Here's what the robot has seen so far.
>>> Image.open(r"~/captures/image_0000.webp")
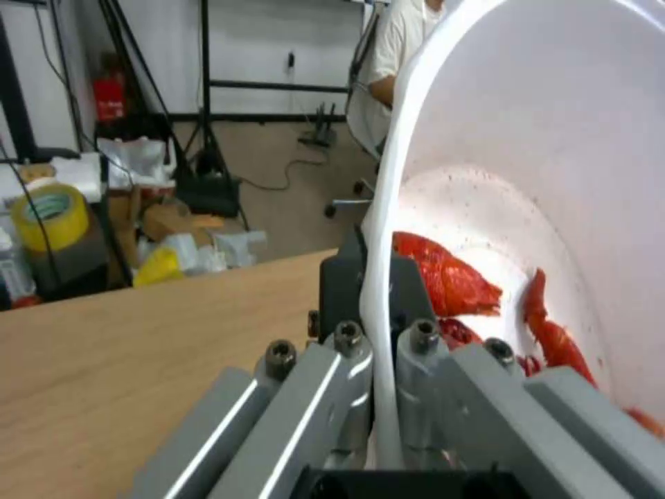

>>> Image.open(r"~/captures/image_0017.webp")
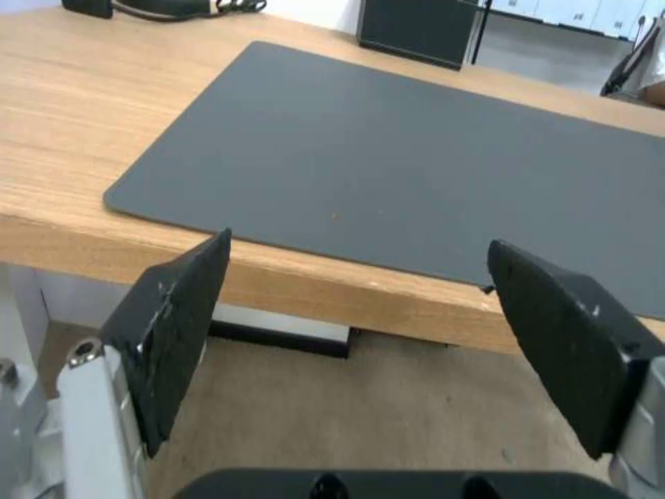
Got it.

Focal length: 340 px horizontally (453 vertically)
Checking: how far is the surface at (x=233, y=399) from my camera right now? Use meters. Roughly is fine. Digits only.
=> 1.0
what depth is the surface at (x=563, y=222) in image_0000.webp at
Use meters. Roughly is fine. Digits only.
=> 0.2
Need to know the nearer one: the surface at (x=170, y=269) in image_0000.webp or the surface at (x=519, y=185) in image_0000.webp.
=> surface at (x=519, y=185) in image_0000.webp
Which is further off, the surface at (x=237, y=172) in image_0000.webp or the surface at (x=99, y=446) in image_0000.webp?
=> surface at (x=237, y=172) in image_0000.webp
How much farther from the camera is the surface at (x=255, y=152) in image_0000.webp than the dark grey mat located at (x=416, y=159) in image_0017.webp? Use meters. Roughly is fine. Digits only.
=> 2.3
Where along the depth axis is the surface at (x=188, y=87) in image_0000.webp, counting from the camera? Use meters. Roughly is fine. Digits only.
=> 2.5
